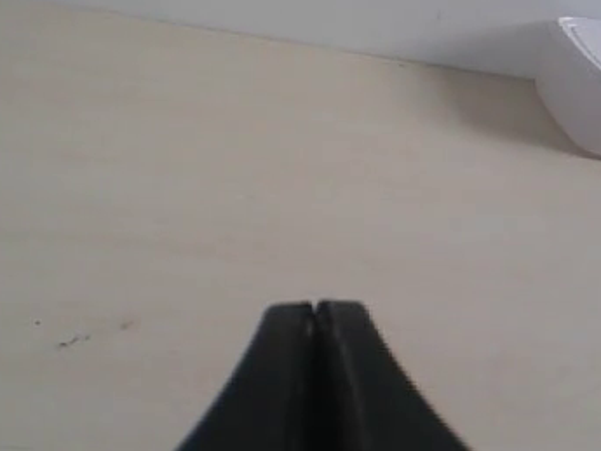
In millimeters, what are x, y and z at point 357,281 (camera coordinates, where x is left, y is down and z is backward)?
(-30, 29, -456)

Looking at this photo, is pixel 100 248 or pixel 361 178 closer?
pixel 100 248

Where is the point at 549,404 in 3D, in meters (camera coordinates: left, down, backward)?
(-0.116, 0.082, -0.411)

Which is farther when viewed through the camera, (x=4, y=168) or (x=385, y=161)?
(x=385, y=161)

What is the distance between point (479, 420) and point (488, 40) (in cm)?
40.1

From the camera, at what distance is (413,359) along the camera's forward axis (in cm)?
41.6

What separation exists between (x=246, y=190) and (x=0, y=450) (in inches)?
8.43

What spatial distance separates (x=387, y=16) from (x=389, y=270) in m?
0.290

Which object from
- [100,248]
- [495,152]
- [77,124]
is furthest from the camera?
[495,152]

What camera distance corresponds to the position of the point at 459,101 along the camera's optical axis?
0.662 metres

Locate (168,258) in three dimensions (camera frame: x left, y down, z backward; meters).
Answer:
(0.067, 0.016, -0.439)

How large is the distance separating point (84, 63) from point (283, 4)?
0.170 m

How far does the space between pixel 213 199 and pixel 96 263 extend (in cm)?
8.8

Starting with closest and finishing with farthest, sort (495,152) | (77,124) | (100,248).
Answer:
(100,248) → (77,124) → (495,152)

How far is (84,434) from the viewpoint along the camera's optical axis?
13.56 inches

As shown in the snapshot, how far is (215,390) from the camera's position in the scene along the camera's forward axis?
376mm

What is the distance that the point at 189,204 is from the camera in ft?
1.573

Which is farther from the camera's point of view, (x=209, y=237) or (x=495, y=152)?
(x=495, y=152)

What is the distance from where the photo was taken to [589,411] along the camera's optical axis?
41.3 centimetres

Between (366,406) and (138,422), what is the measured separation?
0.281 metres

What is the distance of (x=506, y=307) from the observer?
0.464 m

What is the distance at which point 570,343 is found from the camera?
17.75 inches

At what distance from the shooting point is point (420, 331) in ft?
1.421
